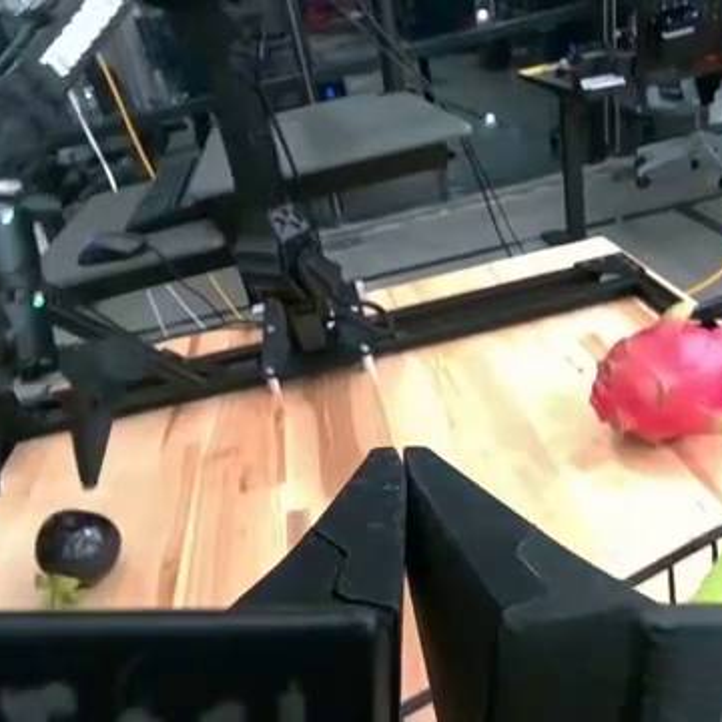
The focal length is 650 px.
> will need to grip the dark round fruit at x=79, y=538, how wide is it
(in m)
0.061m or so.
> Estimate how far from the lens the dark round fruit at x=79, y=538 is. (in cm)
Around 48.8cm.
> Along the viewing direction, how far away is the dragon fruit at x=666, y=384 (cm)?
Somewhere near 47.0cm.
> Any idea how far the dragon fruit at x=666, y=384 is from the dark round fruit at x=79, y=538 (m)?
0.451m
